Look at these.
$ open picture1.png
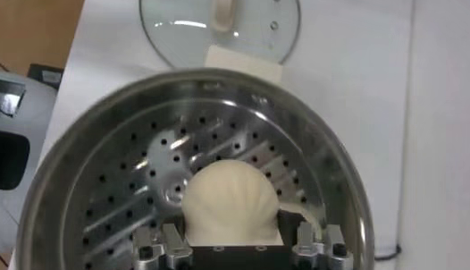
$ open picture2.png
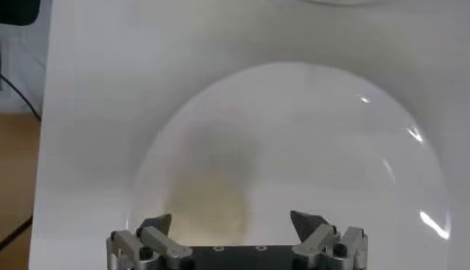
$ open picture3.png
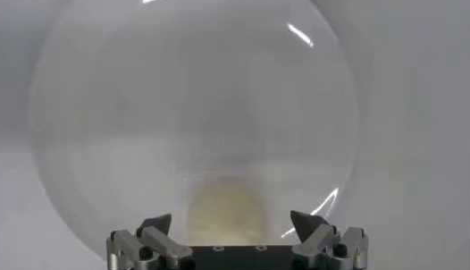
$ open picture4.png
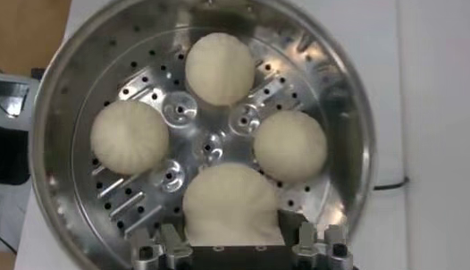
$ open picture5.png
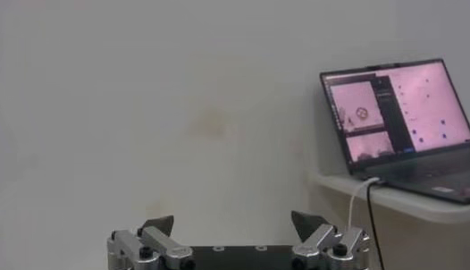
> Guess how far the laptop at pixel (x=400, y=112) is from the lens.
73.4cm.
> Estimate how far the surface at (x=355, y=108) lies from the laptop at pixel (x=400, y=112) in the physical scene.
~11.9cm
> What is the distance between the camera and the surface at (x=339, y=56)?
76.9cm or so.
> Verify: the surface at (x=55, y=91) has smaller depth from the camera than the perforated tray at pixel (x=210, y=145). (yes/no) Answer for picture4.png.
Yes.
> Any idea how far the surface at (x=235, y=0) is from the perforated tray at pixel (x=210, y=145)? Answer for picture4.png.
Estimated: 15.1cm.
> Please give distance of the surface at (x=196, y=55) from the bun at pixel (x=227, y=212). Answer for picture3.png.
I get 16.3cm.
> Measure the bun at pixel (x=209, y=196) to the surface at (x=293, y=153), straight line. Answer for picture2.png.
Close to 9.3cm.
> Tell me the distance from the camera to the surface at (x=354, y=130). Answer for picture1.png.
52.2cm.
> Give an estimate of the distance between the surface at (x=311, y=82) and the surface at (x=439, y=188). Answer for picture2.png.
I get 17.2cm.
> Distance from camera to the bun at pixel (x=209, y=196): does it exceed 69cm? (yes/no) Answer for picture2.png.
No.
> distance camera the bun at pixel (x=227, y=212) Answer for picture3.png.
Looks like 30.6cm.
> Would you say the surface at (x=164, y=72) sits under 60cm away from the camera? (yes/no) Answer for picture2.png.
Yes.
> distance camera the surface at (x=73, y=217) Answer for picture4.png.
That's 25.3cm.
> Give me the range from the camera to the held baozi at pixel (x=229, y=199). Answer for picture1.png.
20.8cm from the camera.
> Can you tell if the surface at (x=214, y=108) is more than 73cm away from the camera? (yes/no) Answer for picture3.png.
No.
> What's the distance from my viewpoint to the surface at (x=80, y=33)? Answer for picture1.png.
Roughly 48.7cm.
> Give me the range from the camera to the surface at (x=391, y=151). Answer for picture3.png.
35.4cm.
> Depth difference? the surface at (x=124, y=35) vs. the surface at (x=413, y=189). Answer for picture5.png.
Estimated 14.7cm.
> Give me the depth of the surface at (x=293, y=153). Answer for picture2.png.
Maybe 29.5cm.
